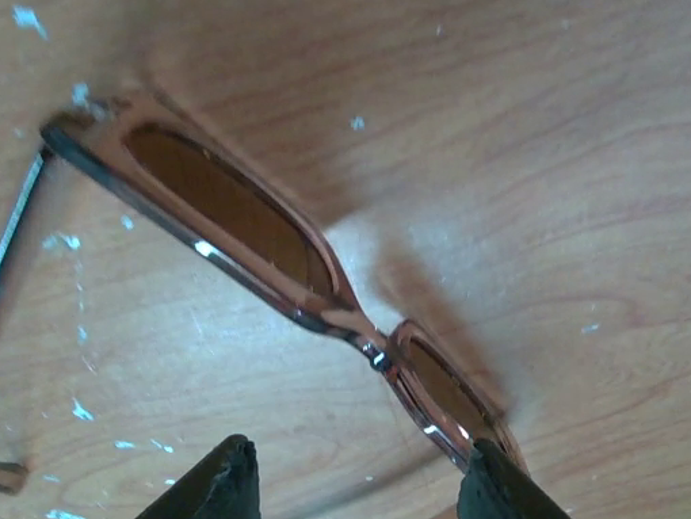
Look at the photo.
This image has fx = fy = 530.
Of the spot at pixel [688, 357] and the spot at pixel [473, 136], which lies nearer to the camera? spot at pixel [473, 136]
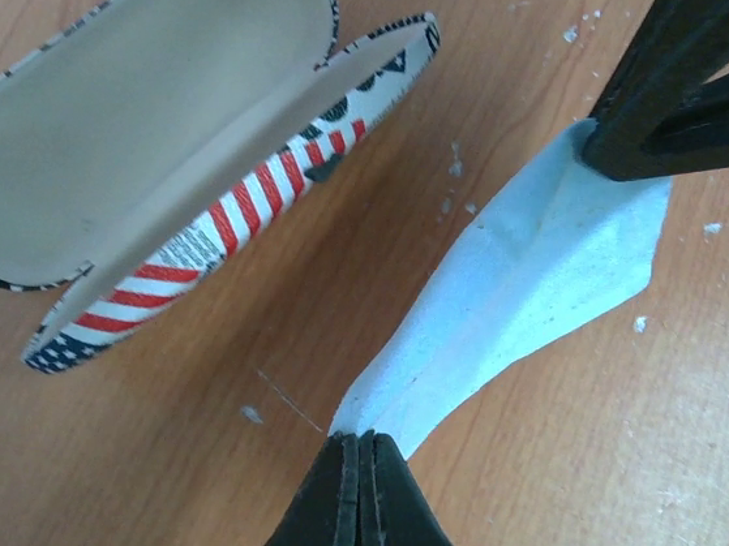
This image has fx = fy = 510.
Of the spot at pixel [608, 180] and the spot at pixel [167, 87], which lies nearer to the camera? spot at pixel [608, 180]
